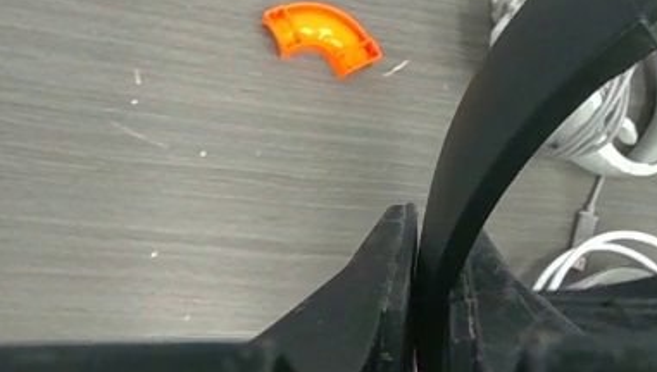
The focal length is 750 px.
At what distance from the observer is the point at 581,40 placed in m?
0.091

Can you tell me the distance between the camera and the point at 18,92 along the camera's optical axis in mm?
498

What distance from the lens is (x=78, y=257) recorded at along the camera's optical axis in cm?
48.9

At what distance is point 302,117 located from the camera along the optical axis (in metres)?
0.544

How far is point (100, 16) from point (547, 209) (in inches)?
14.09

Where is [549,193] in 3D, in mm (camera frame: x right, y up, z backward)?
(179, -6, -584)

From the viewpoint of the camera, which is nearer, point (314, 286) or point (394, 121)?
point (314, 286)

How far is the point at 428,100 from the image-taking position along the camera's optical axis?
57.3 cm

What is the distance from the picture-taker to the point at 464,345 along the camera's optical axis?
0.081m

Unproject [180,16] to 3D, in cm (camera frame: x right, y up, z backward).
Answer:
(-10.1, 12.0, -53.5)

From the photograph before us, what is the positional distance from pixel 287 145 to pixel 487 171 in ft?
1.452

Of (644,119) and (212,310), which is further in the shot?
(644,119)

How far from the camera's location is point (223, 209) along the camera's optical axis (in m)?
0.517

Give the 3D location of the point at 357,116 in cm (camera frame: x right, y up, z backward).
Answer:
(2.4, 5.2, -55.5)

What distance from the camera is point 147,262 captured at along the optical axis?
19.66 inches

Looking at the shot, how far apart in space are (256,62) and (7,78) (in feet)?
0.514

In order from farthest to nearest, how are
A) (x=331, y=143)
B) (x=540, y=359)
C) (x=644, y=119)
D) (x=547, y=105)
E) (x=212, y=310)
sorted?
1. (x=644, y=119)
2. (x=331, y=143)
3. (x=212, y=310)
4. (x=547, y=105)
5. (x=540, y=359)

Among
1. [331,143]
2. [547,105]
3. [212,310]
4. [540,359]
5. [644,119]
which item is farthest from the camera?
[644,119]

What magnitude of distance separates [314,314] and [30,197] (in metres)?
0.434

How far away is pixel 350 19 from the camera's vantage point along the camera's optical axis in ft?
1.814

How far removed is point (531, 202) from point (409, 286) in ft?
1.624

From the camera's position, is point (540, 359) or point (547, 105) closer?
point (540, 359)
